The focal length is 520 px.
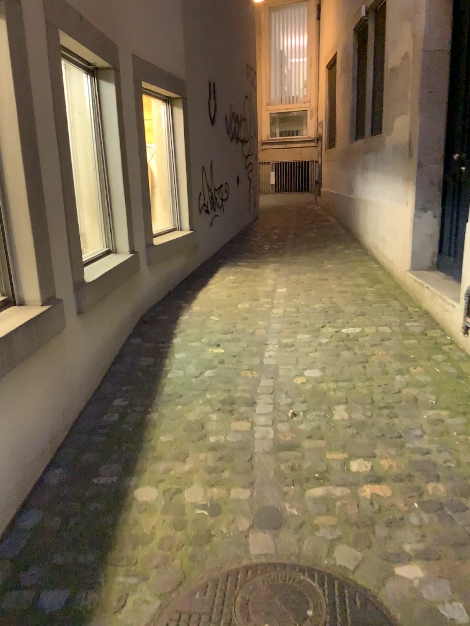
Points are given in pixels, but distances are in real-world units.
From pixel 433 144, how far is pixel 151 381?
2.77 metres

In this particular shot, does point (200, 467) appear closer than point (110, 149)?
Yes

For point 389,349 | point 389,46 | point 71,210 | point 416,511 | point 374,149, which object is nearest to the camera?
point 416,511

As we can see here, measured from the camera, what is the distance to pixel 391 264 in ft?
14.9

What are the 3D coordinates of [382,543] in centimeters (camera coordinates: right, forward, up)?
(48, 170, -77)

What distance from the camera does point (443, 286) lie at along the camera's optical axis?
366cm

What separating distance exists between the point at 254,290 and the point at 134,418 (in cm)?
207

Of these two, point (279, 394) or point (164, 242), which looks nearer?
point (279, 394)

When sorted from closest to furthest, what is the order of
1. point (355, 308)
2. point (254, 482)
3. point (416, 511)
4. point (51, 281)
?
point (416, 511), point (254, 482), point (51, 281), point (355, 308)

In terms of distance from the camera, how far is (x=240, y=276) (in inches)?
189

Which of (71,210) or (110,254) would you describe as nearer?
(71,210)

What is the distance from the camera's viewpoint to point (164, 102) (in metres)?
4.50

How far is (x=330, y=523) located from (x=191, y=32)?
468 cm

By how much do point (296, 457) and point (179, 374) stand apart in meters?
0.97

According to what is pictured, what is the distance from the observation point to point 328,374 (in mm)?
2838

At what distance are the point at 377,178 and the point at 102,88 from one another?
2.63 metres

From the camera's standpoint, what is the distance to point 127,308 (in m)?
3.45

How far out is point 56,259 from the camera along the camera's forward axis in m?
2.31

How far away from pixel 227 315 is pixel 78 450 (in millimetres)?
1746

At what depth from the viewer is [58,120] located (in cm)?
232

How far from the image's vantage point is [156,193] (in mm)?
4410

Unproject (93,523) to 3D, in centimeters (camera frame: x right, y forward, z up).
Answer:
(-50, 183, -76)

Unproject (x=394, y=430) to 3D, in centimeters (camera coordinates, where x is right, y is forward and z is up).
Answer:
(70, 229, -55)
